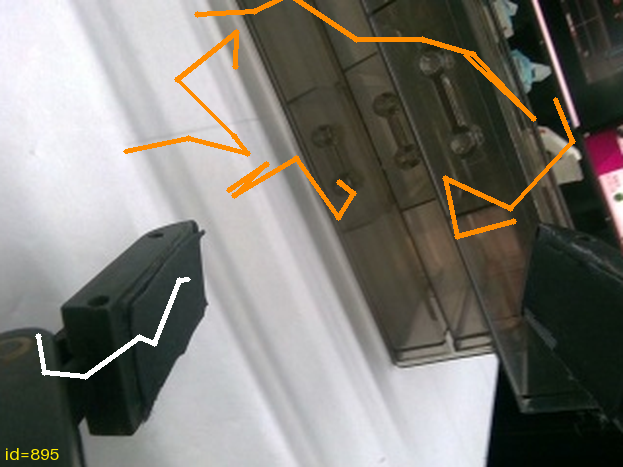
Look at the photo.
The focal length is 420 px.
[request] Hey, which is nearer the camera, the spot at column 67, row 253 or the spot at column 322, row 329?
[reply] spot at column 67, row 253
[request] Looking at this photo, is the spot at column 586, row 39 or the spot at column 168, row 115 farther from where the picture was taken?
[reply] spot at column 586, row 39
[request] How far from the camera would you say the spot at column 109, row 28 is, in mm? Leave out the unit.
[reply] 142
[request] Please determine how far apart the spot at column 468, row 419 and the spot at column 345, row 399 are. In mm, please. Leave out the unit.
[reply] 167
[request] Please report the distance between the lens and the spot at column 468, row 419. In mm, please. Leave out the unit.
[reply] 307
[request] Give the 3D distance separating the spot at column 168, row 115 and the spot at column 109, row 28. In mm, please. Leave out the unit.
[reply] 32
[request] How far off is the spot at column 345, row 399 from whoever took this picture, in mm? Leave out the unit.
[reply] 190
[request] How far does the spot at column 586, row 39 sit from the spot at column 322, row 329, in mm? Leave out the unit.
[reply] 1595
